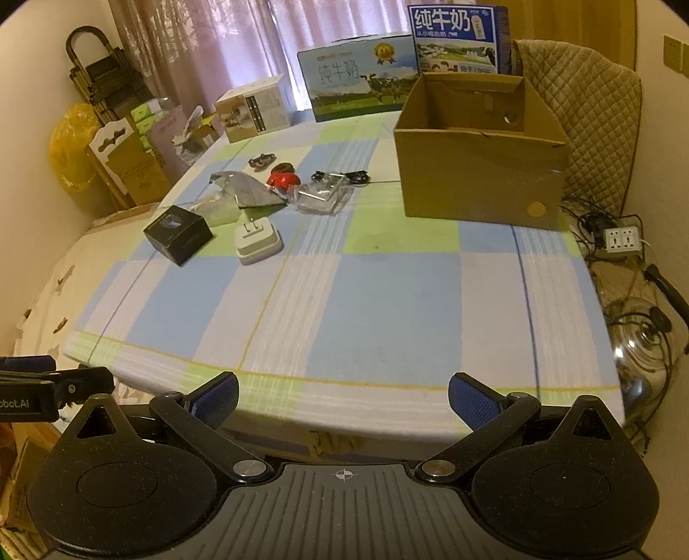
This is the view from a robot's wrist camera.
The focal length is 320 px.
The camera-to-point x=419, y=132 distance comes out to thirty-three centimetres.
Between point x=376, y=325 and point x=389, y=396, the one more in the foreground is point x=389, y=396.
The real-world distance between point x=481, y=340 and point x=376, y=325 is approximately eleven centimetres.
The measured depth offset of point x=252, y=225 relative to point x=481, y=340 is sixteen centimetres.
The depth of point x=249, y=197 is forty-nine centimetres.
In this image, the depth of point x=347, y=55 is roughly fifty-nine centimetres.
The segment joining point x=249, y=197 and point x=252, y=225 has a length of eight centimetres.
